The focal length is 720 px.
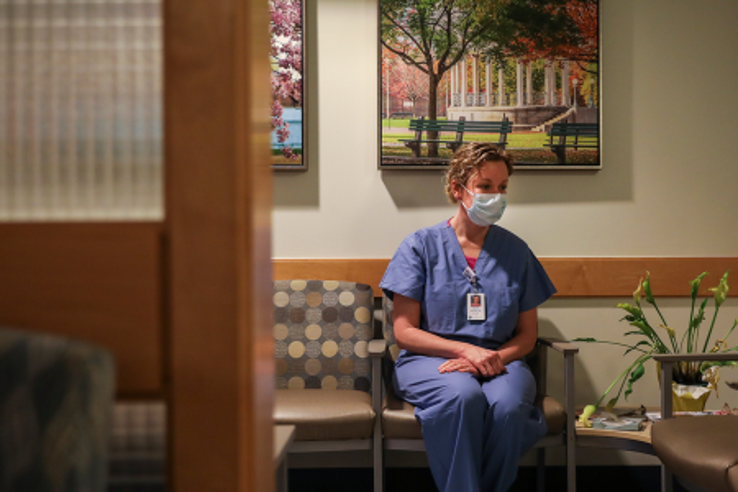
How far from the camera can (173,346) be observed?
0.80m

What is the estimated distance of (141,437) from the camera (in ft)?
2.70

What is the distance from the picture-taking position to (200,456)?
2.61 ft

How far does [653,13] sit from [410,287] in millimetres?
1566

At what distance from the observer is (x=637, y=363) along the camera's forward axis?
8.60ft

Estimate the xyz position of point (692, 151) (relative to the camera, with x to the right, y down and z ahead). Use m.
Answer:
(1.36, -0.40, 2.95)

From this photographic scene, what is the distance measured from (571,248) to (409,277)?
31.2 inches

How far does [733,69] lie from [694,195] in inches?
21.8

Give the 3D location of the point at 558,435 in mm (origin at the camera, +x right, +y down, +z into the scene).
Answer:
(646, 646, 2409)

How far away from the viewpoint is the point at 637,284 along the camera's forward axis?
9.58ft

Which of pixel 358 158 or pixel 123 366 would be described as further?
pixel 358 158

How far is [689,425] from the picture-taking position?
200 cm

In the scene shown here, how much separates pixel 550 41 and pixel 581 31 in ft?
0.45

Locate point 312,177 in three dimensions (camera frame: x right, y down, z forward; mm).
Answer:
(-231, -281, 3043)

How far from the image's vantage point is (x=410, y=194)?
119 inches

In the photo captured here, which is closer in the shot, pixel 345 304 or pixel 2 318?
pixel 2 318

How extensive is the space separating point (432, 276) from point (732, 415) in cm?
109

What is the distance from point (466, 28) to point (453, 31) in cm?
6

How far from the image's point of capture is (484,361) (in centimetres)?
243

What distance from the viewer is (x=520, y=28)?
9.78 feet

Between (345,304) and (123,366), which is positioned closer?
(123,366)
